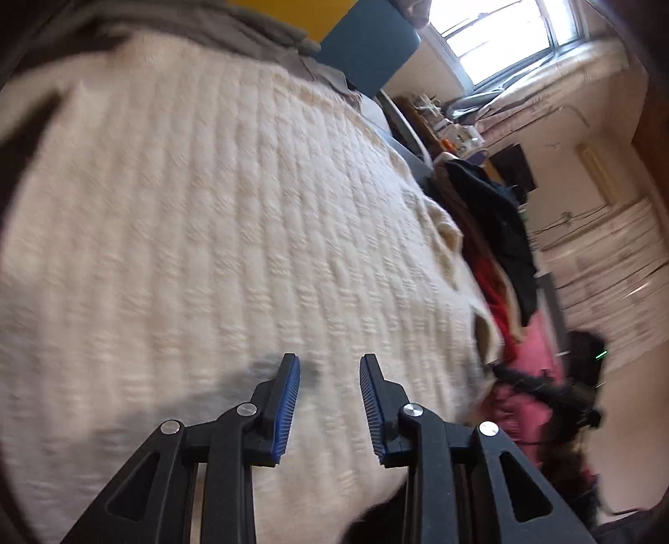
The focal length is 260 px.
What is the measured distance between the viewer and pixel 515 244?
459 mm

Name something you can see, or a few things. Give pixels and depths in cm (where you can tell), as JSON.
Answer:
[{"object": "cream ribbed knit sweater", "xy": [234, 234], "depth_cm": 14.3}, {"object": "dark garment", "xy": [506, 226], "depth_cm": 44.8}, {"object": "window", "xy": [514, 29]}]

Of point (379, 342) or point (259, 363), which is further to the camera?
point (379, 342)

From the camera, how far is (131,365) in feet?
0.281

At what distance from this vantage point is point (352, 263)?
197 mm

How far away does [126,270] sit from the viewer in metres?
0.096

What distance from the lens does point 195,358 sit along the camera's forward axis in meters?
0.107

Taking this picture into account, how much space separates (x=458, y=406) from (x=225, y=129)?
0.337 meters

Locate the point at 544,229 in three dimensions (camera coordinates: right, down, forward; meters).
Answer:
(2.557, -0.715, 2.181)

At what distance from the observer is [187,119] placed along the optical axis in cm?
14.3

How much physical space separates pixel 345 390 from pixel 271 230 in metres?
0.113

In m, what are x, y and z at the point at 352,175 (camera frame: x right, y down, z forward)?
(0.025, -0.122, 0.254)

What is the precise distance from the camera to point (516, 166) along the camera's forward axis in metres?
1.852

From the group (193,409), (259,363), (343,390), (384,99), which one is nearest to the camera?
(193,409)

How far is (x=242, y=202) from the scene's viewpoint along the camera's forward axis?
15.4 cm

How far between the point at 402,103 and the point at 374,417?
1.596 metres

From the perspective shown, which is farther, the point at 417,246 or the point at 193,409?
the point at 417,246

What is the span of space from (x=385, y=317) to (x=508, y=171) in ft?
9.081
